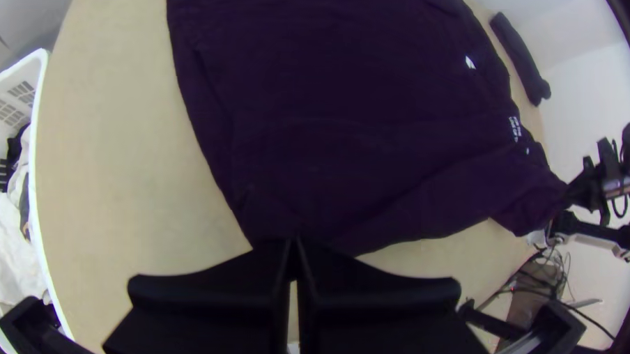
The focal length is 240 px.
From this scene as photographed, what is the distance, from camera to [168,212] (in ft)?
0.652

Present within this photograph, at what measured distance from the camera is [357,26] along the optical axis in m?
0.260

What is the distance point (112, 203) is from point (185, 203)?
0.275 feet

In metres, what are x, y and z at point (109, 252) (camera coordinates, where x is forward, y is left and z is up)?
(0.172, 0.211, -0.079)

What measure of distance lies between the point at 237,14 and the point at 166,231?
0.825ft

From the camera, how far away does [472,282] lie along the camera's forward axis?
331 mm

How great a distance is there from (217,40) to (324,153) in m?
0.170

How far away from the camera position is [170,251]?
19.6 centimetres

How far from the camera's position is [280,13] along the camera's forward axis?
0.773 ft

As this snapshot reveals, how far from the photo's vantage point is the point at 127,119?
0.187 m

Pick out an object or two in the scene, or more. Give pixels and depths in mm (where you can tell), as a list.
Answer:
- white basket [32,161]
- shirt [338,120]: 246 mm

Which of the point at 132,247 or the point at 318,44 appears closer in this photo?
the point at 132,247

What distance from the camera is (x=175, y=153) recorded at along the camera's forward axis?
0.670ft

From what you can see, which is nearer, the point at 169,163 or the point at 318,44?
the point at 169,163

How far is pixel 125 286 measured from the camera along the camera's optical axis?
0.571 feet

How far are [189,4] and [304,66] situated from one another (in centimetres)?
17.0

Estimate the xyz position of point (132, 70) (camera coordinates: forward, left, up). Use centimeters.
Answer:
(18.9, 19.7, 12.0)
